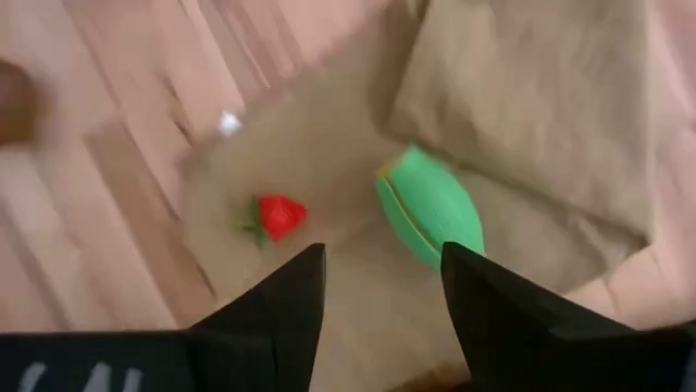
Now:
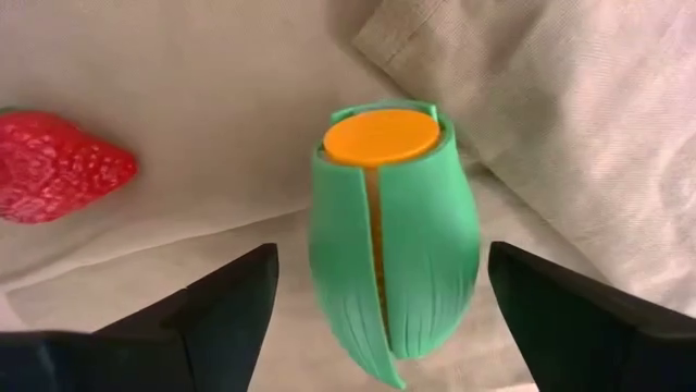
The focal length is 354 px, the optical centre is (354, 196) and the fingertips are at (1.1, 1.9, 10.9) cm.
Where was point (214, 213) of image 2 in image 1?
[342, 223]
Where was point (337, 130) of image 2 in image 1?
[380, 169]
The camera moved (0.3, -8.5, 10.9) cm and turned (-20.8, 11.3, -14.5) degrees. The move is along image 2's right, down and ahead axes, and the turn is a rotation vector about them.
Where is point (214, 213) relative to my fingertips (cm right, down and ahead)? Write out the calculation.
In image 1: (342, 223)
Lens distortion: small
Without the rotation = (342, 223) rotated by (20.8, -11.3, 14.5) degrees = (279, 78)
Disparity in y = 78 - 213 = -135 px
Pixels from centre = 78 - 196 = -118 px
Depth = (focal length * move down - pixels from centre * move ahead) / disparity = (354 * (-8.5) - (-118) * 10.9) / (-135) = (-3009 - (-1286.2)) / (-135) = -1722.8 / (-135) = 12.8 cm
Right of the camera = (x - centre x) * depth / focal length = (214 - 354) * 12.8 / 354 = -5.1 cm
Down from the camera = (y - centre y) * depth / focal length = (213 - 196) * 12.8 / 354 = 0.6 cm
From the fingertips = (right, down, depth) - fingertips = (-5.1, 0.6, 12.8) - (1.1, 1.9, 10.9) = (-6.2, -1.3, 1.9) cm
If I closed now, would that point be between the fingertips? no
